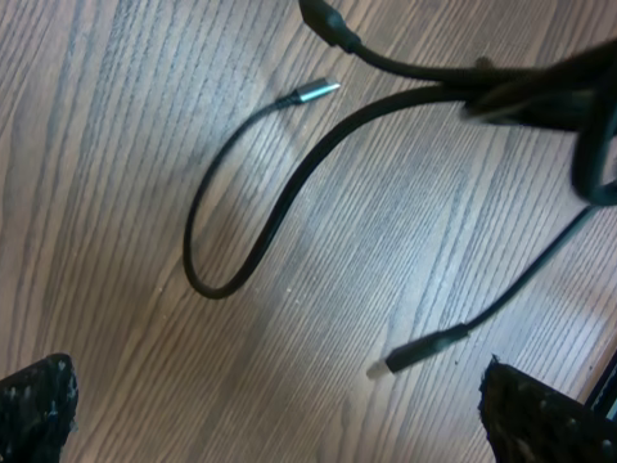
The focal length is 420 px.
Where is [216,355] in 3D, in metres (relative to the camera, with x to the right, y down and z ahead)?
(-0.065, 0.087, 0.292)

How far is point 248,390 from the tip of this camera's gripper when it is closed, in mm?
225

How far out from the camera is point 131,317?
27.4 centimetres

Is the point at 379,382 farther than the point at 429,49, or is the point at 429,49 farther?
the point at 379,382

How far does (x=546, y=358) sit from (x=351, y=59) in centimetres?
28.6

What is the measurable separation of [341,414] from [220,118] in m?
0.23

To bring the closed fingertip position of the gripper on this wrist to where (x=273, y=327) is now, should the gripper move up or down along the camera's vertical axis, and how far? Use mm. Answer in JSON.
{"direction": "down", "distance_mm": 34}

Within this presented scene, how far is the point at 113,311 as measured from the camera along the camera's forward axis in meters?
0.27

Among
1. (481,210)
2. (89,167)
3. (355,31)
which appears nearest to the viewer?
(89,167)

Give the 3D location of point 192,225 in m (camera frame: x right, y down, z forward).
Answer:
(-0.077, -0.004, 0.273)

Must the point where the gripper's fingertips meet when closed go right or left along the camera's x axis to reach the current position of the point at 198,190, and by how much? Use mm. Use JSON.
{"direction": "left", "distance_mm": 66}

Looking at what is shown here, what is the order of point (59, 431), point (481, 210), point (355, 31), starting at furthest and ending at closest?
point (481, 210) → point (355, 31) → point (59, 431)

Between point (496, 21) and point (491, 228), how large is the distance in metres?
0.15

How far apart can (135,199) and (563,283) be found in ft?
1.09

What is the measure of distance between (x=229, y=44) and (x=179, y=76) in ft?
0.12

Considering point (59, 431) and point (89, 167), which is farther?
point (89, 167)

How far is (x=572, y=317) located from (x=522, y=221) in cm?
9.7

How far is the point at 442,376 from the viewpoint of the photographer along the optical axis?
335mm

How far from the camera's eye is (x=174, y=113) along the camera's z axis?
25.9 cm

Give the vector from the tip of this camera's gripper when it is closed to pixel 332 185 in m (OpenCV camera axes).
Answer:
(0.022, -0.065, 0.194)

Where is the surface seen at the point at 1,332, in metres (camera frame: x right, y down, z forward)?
(-0.199, 0.065, 0.258)

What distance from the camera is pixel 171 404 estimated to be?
29.1cm

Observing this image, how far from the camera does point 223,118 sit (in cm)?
26.6

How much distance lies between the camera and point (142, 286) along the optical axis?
0.27 m

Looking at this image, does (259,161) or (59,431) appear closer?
(59,431)

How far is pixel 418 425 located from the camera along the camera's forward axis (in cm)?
33.8

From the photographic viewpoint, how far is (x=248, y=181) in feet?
0.91
